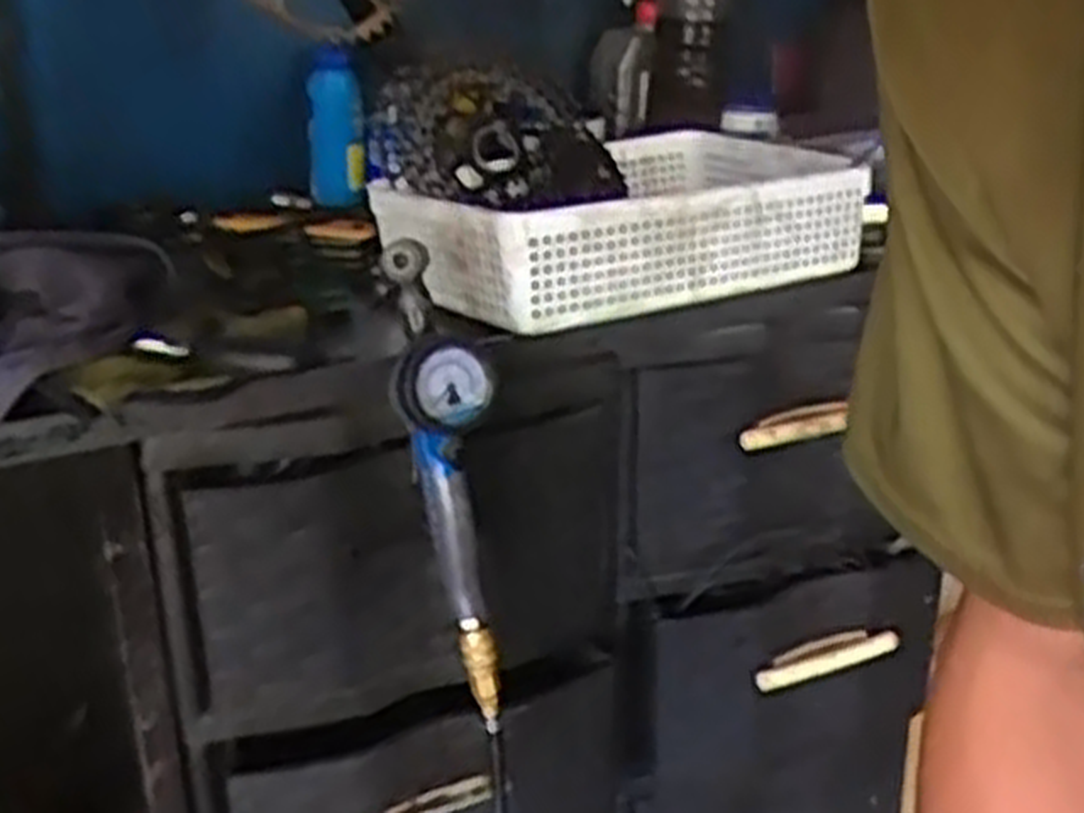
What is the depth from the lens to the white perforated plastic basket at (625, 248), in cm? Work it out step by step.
Edges: (385, 245), (853, 162)
True size across the line of sight ≈ 36.8 cm
Apparent size = √((853 − 385)² + (245 − 162)²) = 475 px
Focal length ≈ 1300 px
Distance from the camera = focal length × true size ÷ apparent size = 1300 × 36.8 ÷ 475 = 100.7 cm
